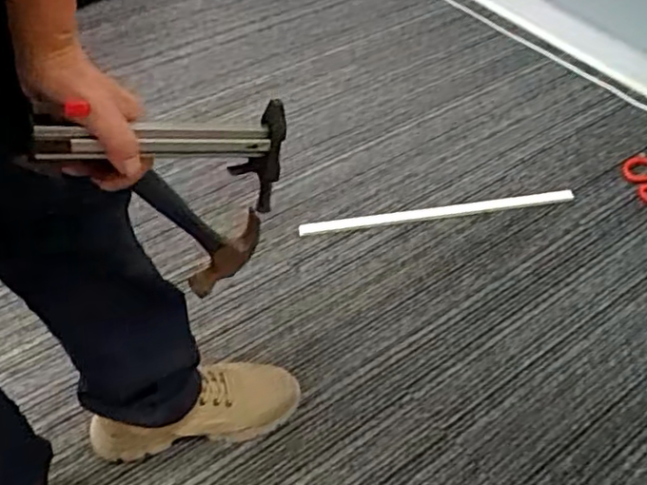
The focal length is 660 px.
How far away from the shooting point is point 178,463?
2.882ft

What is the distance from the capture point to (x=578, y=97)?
146.4 cm

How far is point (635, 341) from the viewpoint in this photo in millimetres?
1083

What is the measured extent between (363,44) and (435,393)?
943mm

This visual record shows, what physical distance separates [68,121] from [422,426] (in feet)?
2.164

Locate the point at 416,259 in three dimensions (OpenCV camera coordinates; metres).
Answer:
(0.157, 0.028, 1.121)

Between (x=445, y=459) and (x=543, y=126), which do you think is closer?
(x=445, y=459)

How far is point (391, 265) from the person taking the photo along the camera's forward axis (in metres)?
1.131

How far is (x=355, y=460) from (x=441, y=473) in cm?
11.9

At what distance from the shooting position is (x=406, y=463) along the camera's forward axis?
91.9 centimetres

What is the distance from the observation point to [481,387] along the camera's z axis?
1.008 metres

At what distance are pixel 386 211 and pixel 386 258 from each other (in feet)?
0.377

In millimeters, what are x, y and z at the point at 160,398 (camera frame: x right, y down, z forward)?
(-188, 181, 763)

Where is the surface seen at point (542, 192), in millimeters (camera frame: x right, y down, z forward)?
(402, -92, 1214)

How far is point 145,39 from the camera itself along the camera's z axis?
1.631 m

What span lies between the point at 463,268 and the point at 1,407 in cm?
74.5

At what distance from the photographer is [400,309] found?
107.0 cm

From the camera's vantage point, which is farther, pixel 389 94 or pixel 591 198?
pixel 389 94

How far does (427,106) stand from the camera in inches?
57.39

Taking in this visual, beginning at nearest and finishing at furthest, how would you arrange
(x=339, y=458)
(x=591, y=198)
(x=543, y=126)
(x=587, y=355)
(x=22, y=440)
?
(x=22, y=440) → (x=339, y=458) → (x=587, y=355) → (x=591, y=198) → (x=543, y=126)

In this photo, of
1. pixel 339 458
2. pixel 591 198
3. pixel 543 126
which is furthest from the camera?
pixel 543 126

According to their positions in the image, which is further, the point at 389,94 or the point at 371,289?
the point at 389,94

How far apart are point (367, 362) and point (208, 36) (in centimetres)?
98.9
